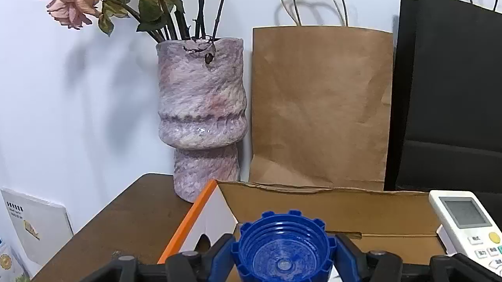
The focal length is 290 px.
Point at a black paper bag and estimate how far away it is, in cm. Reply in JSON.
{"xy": [474, 72], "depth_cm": 30.4}
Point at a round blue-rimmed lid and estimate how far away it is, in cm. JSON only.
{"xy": [283, 255], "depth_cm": 14.5}
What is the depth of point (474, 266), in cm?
8.6
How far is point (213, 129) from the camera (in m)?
0.37
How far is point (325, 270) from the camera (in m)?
0.13
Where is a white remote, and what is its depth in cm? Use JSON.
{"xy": [468, 225], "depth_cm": 15.8}
